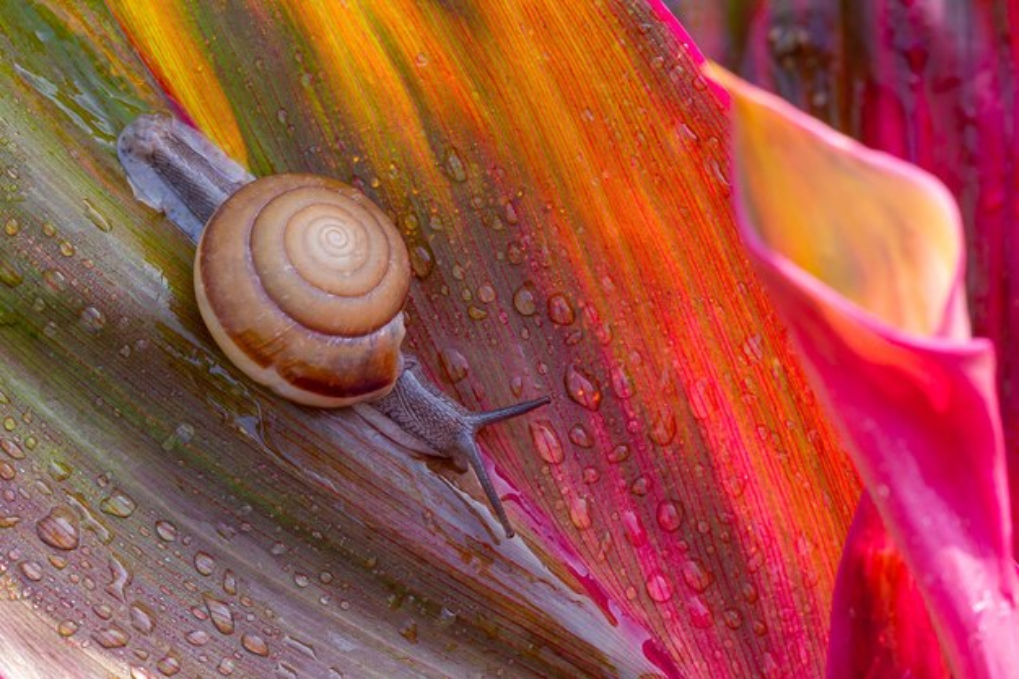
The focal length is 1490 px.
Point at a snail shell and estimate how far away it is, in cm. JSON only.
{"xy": [306, 289], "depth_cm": 15.3}
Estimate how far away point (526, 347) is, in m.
0.148
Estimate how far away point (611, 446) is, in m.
0.144
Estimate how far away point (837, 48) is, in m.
0.121
